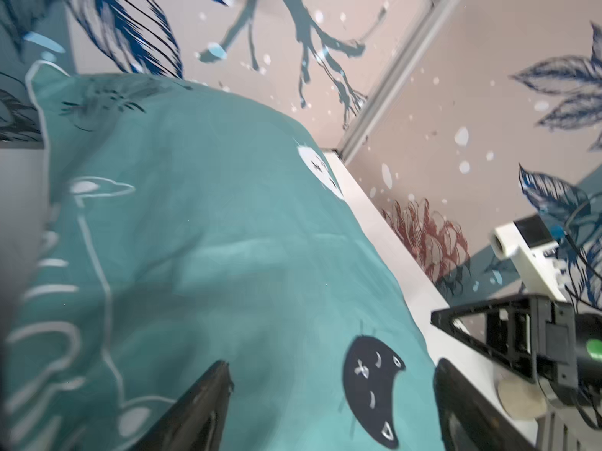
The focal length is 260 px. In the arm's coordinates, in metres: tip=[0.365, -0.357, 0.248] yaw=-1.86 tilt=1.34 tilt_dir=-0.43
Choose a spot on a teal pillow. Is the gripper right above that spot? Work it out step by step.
Teal pillow: at (209, 255)
Where the gripper would land: (254, 423)
Error right in the picture ≈ -0.055 m
Error up in the picture ≈ 0.082 m
Picture right, in the arm's axes = (cos(yaw), sin(yaw)) = (cos(-1.86), sin(-1.86)) = (-0.285, -0.958)
Picture up, in the arm's axes = (-sin(yaw), cos(yaw)) = (0.958, -0.285)
Move = error right × picture right + error up × picture up = -0.055 × (-0.285, -0.958) + 0.082 × (0.958, -0.285) = (0.094, 0.029) m
Goal = tip + move = (0.365, -0.357) + (0.094, 0.029) = (0.459, -0.328) m
Distance to move = √(0.094² + 0.029²) = 0.098 m
Lined up (within 0.02 m)? 0.098 ≥ 0.02, so no
